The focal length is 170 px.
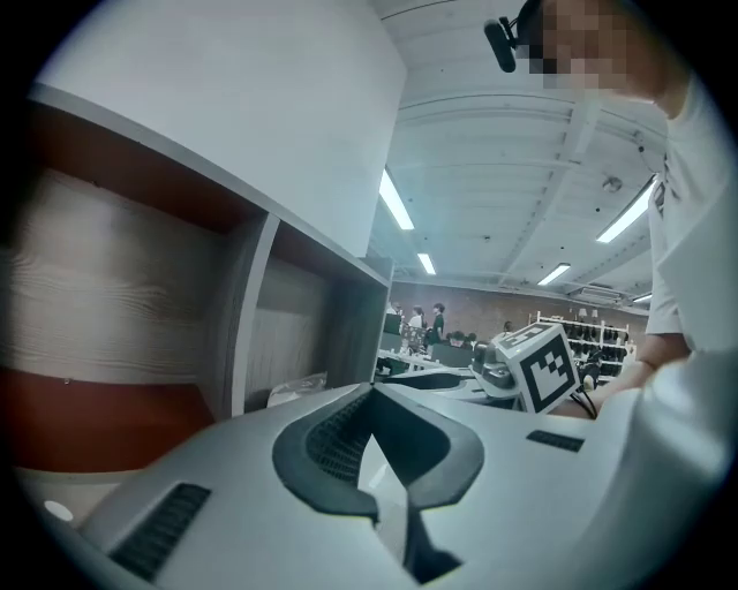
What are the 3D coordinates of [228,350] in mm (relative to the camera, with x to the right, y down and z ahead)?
(-112, 44, 113)

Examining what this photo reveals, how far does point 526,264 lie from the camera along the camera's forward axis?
9.184 ft

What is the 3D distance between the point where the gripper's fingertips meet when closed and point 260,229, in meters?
0.14

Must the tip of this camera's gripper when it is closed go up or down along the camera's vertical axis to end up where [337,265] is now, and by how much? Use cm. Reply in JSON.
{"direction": "up", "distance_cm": 9.9}

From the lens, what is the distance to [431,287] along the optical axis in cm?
415.6

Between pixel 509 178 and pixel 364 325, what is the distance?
228.7 cm

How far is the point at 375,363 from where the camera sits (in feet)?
1.08

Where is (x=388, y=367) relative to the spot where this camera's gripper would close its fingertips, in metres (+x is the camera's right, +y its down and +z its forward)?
(0.370, 1.344, 3.124)

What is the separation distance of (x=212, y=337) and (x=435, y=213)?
9.386 feet

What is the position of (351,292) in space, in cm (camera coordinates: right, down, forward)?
(-3.9, -0.8, 38.1)

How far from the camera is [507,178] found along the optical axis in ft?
4.51

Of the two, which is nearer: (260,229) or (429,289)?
(260,229)

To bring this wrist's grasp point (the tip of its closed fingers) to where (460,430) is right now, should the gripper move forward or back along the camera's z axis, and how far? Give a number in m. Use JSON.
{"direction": "back", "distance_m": 0.061}

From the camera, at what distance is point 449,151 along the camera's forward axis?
4.423 feet

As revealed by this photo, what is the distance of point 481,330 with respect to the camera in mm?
3620

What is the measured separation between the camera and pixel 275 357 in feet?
0.91

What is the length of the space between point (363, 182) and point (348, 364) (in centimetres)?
48.2

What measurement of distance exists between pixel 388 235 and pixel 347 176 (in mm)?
3247

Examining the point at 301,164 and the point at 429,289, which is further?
the point at 429,289

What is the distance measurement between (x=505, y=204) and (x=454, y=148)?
1.08m

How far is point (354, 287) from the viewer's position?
1.245 feet

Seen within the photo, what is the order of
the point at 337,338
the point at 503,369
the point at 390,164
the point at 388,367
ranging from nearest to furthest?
the point at 503,369 → the point at 337,338 → the point at 390,164 → the point at 388,367

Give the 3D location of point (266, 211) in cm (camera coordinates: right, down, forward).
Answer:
(-8.1, -6.7, 11.9)

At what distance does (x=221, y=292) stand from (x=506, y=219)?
3049 mm

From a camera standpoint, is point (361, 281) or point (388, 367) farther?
point (388, 367)

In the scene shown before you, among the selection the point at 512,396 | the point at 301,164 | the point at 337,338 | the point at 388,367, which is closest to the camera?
the point at 512,396

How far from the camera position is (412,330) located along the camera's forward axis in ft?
8.30
